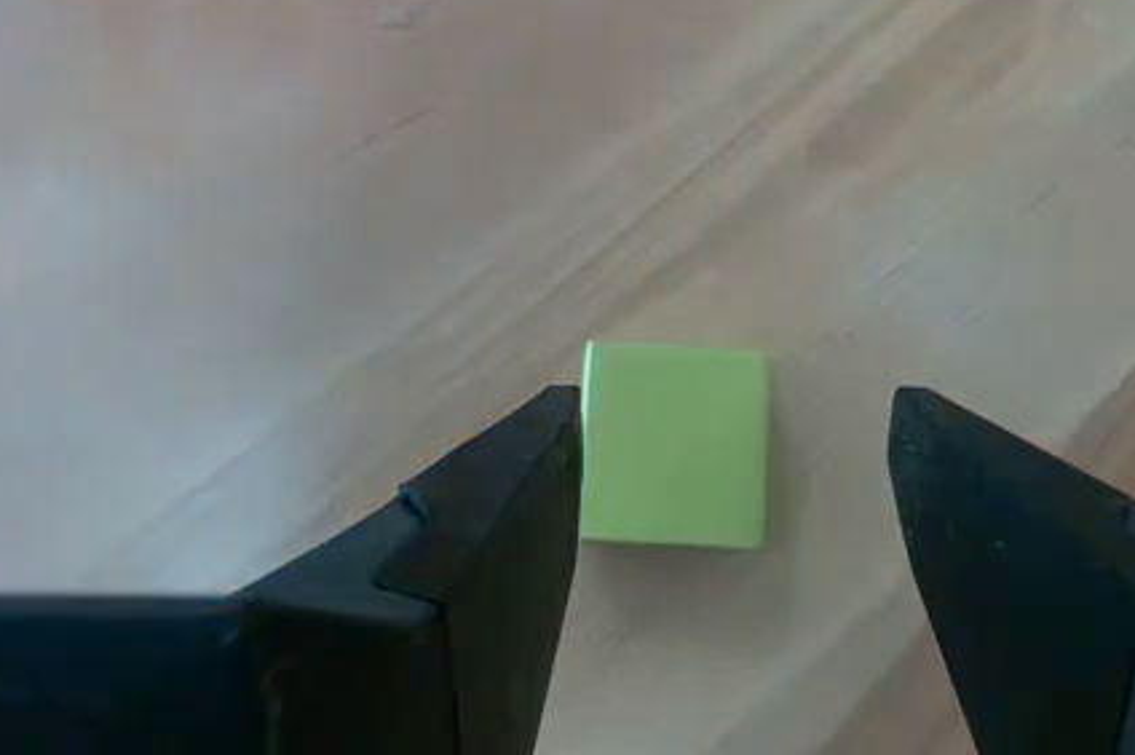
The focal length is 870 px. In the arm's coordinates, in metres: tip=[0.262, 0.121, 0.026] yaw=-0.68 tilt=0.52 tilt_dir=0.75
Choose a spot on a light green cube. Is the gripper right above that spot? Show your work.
Light green cube: pixel (673, 443)
Where the gripper would land: (715, 430)
Error right in the image ≈ -0.007 m
Error up in the image ≈ -0.003 m
Image right, in the arm's axes = (cos(yaw), sin(yaw)) = (cos(-0.68), sin(-0.68)) = (0.778, -0.629)
Image up, in the arm's axes = (-sin(yaw), cos(yaw)) = (0.629, 0.778)
Move = error right · image right + error up · image up = -0.007 · (0.778, -0.629) + (-0.003) · (0.629, 0.778) = (-0.007, 0.002) m
New position = tip + move = (0.262, 0.121) + (-0.007, 0.002) = (0.255, 0.123) m
Length of the move = √((-0.007)² + 0.002²) = 0.007 m
Lined up (within 0.02 m)? 0.007 < 0.02, so yes
